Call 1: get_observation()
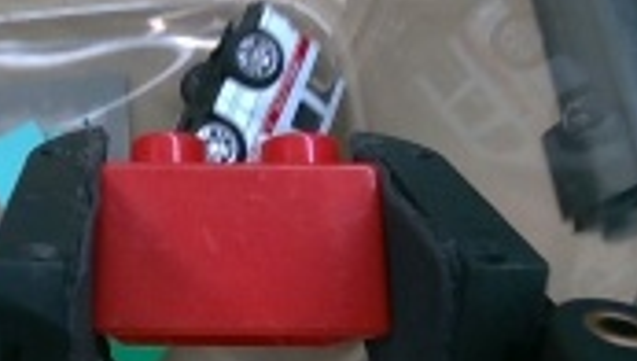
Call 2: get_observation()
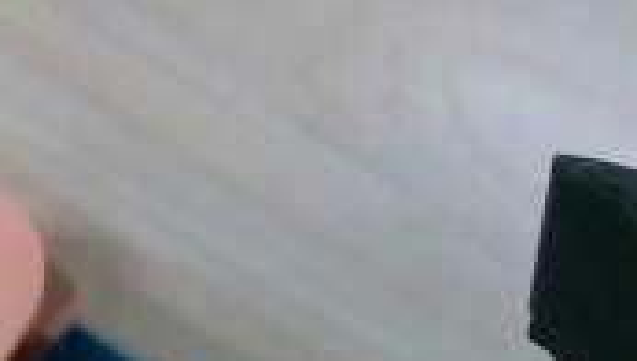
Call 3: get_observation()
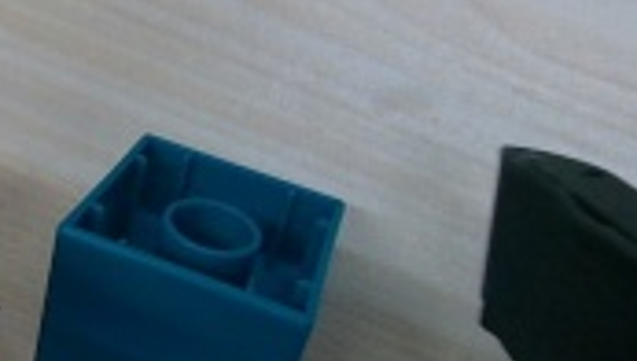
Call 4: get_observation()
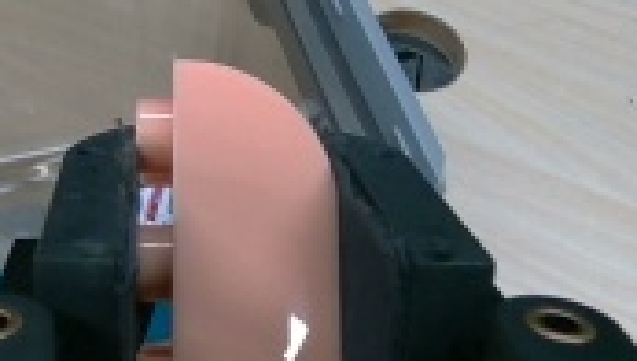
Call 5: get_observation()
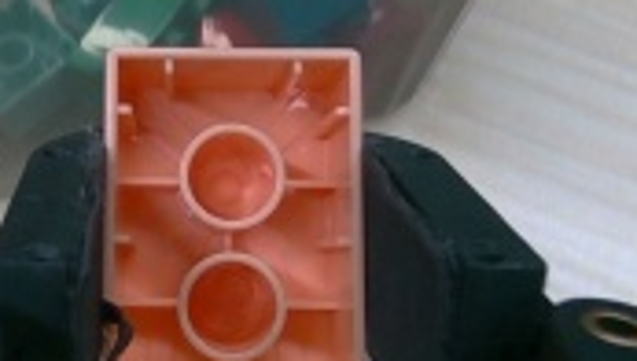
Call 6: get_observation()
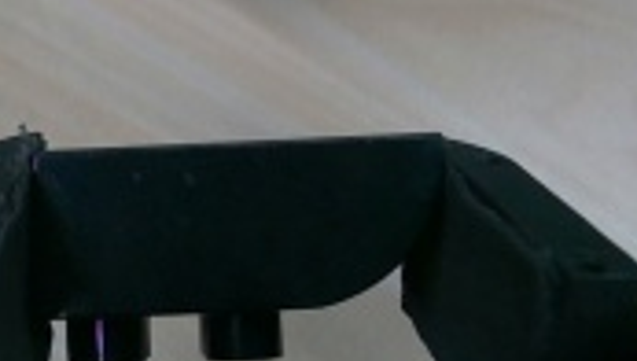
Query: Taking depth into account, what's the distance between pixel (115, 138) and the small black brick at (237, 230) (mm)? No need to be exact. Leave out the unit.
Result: 102
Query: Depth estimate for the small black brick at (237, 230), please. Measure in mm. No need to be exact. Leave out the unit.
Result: 88
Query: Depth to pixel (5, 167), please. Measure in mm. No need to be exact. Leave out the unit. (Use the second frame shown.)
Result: 173
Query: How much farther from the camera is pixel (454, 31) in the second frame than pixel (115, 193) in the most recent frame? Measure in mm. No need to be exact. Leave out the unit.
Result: 108
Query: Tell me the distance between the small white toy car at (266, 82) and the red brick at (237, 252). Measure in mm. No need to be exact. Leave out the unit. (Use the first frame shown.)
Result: 131
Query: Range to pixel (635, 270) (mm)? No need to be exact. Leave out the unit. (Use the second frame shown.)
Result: 88
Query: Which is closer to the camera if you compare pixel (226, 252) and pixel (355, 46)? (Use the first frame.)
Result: pixel (226, 252)
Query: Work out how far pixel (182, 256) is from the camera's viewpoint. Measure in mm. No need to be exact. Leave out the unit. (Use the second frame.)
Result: 171
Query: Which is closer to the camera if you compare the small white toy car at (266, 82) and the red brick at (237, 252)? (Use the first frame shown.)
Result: red brick
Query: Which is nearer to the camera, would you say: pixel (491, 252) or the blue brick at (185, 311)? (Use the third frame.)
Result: blue brick at (185, 311)
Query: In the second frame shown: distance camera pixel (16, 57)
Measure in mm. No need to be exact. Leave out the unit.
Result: 182
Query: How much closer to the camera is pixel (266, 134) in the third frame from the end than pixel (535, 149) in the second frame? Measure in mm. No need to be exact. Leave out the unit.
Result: 89
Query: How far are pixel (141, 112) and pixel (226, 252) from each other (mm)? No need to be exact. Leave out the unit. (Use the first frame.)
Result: 173
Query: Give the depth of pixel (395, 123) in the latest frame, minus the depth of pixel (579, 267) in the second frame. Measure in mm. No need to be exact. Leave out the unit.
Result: 93
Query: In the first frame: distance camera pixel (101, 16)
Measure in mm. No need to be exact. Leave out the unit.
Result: 260
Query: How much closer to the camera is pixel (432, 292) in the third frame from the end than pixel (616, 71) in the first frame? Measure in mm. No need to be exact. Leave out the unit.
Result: 56
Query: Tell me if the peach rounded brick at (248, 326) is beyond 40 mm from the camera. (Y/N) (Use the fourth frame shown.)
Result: Y
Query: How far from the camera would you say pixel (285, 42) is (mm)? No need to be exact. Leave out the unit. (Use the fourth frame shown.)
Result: 233
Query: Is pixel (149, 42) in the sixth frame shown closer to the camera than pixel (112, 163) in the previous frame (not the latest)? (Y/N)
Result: N
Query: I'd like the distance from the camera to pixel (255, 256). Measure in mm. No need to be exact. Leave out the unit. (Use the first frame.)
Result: 88
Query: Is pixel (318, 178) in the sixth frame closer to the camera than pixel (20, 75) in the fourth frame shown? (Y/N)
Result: Y
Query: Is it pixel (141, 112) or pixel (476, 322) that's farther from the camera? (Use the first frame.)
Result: pixel (141, 112)
